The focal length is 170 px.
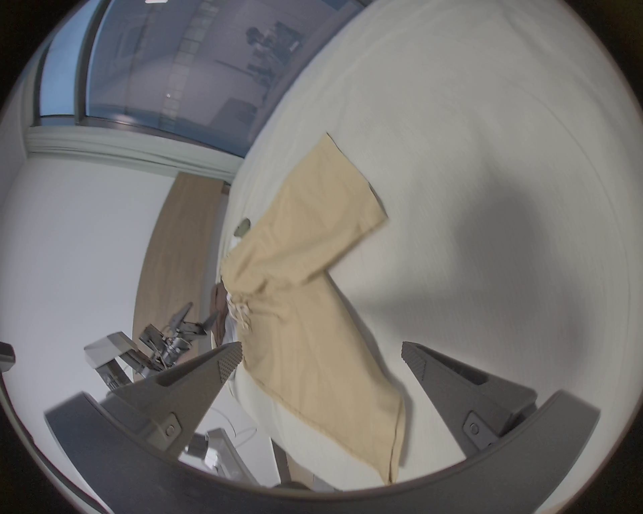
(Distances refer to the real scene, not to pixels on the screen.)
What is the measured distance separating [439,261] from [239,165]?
4.690 ft

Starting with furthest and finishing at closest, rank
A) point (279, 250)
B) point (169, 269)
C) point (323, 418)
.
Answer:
point (169, 269)
point (279, 250)
point (323, 418)

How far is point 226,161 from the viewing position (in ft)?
3.543

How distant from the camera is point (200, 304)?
2.912ft

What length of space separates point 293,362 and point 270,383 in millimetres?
108

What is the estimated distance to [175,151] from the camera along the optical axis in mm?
855

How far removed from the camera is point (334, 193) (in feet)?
0.723

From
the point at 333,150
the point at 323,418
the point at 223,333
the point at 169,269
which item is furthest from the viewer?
the point at 169,269

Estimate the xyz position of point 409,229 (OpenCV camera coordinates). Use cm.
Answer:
(7.1, -2.3, 13.2)

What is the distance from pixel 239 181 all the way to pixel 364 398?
1.205m

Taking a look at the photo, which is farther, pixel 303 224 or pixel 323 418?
pixel 303 224

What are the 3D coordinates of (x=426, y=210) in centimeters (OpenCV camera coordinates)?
(8.2, -3.7, 12.2)

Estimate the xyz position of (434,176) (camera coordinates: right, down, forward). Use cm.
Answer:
(9.1, -6.6, 11.8)

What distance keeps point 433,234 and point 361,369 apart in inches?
5.13

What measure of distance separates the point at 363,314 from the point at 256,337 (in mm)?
303

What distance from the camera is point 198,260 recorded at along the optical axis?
3.126 ft

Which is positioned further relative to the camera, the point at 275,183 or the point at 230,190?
the point at 230,190

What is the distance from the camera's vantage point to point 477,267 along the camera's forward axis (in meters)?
0.088

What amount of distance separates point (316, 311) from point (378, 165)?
0.583 ft

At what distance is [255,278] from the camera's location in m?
0.348

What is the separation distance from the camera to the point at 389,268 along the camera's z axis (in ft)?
0.466

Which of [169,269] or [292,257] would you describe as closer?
[292,257]

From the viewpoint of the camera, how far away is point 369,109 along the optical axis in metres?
0.194
